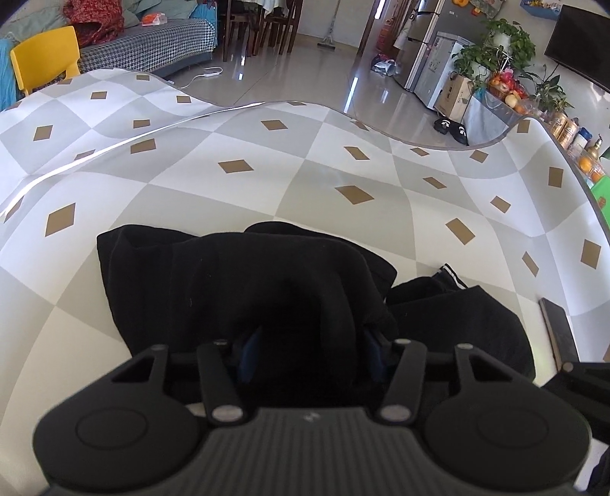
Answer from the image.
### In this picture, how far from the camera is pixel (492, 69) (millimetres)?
From the look of it, pixel (492, 69) is 1372 millimetres from the camera.

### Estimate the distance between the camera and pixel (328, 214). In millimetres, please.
The camera sees pixel (328, 214) at a depth of 340 millimetres.

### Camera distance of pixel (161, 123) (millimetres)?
From the lens, pixel (161, 123) is about 561 millimetres away.

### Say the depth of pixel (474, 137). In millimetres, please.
Seen from the camera, pixel (474, 137) lies at a depth of 1545 millimetres.

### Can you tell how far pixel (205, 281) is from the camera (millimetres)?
The estimated depth of pixel (205, 281) from the camera is 158 millimetres.

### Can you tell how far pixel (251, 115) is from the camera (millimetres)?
Pixel (251, 115) is at a depth of 523 millimetres.

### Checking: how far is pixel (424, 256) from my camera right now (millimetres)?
From where the picture was taken, pixel (424, 256) is about 335 millimetres away.

